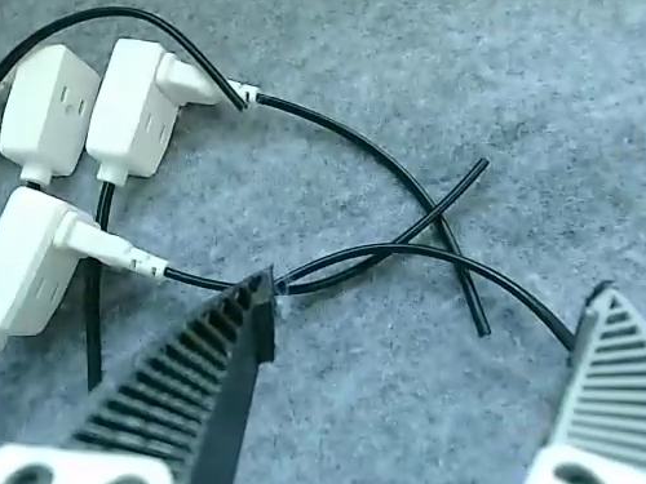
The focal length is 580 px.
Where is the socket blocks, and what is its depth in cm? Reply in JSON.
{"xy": [45, 110], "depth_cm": 21.6}
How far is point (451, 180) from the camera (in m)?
0.198
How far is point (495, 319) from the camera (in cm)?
18.4
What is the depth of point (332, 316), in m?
0.192
